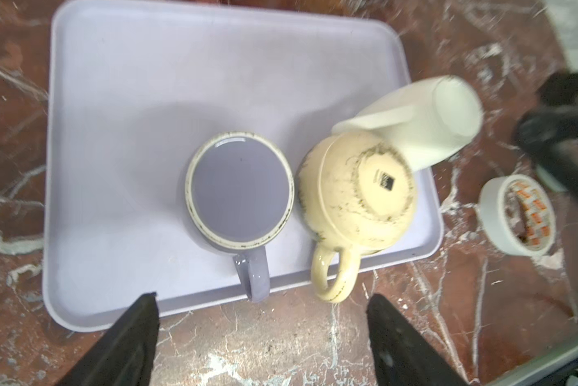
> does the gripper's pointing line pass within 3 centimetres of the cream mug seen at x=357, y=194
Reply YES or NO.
NO.
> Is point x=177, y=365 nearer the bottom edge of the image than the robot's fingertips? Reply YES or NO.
YES.
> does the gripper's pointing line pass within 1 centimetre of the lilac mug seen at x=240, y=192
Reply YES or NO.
NO.
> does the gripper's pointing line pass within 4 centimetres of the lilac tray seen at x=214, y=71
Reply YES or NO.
NO.
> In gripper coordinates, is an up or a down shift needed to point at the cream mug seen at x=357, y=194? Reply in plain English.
For pointing at the cream mug seen at x=357, y=194, the required vertical shift in the gripper's own frame is down.
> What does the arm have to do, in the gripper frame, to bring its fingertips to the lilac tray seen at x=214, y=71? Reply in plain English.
Using the gripper's own axes, the move from the fingertips to the lilac tray seen at x=214, y=71 is 5.0 centimetres left, 3.0 centimetres up and 23.4 centimetres forward.
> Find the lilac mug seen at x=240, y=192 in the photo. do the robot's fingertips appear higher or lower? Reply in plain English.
In the photo, the robot's fingertips appear lower than the lilac mug seen at x=240, y=192.
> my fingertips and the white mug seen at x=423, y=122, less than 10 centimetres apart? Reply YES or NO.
NO.
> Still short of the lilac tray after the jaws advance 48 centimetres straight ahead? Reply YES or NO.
NO.
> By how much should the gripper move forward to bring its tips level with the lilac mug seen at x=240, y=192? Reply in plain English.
The remaining forward travel before the fingers are even with the lilac mug seen at x=240, y=192 is 9.3 centimetres.
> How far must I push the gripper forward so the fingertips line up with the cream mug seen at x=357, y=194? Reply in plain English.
The gripper's remaining advance to be level with the cream mug seen at x=357, y=194 is 10.8 centimetres.
